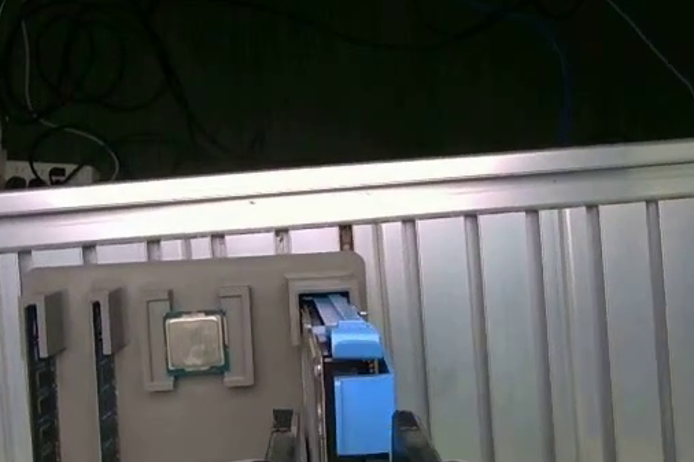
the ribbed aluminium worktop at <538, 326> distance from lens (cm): 34.5
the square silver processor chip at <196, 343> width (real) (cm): 3.5
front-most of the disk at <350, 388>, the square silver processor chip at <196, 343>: disk
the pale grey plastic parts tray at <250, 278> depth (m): 0.329
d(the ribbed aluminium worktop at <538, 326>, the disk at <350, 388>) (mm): 211
